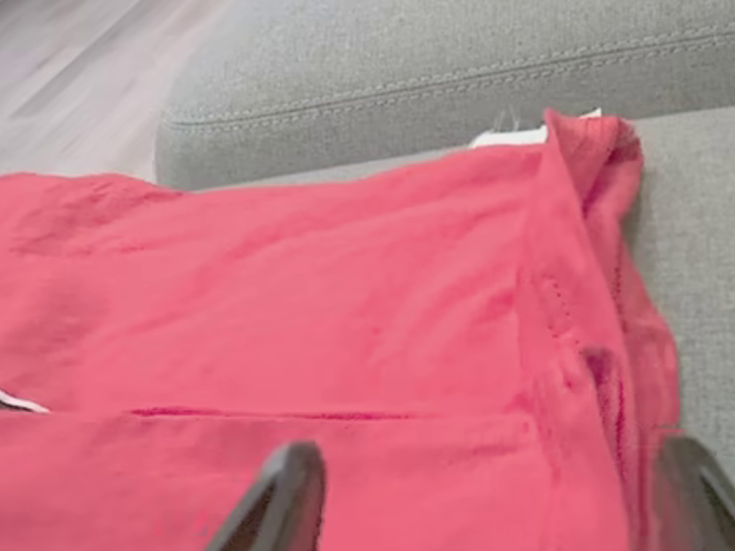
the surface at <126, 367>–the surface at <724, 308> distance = 5.8 inches
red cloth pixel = <74, 538>
